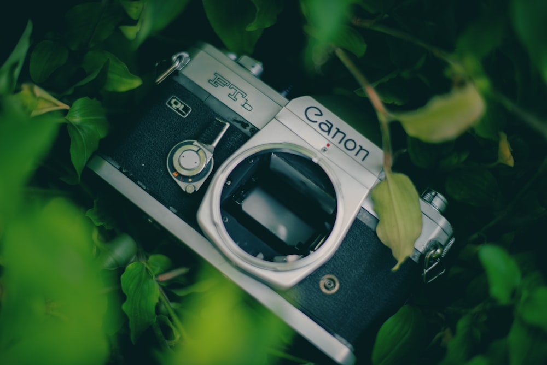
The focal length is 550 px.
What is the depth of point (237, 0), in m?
0.265
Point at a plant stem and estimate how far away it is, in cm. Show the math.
Location: (376, 106)
Edge pixels: (340, 48), (390, 171)
Size in the image = sqrt((390 - 340)^2 + (171 - 48)^2) = 133 px
Actual size ≈ 5.3 cm
Depth = focal length * actual size / size in the image = 550 * 5.3 / 133 = 21.9 cm
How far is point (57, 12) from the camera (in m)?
0.301
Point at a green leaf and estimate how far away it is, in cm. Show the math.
Location: (397, 214)
Edge pixels: (393, 174), (397, 268)
Size in the image = sqrt((397 - 393)^2 + (268 - 174)^2) = 94 px
Actual size ≈ 4.1 cm
Depth = focal length * actual size / size in the image = 550 * 4.1 / 94 = 24.0 cm
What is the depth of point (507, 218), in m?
0.288
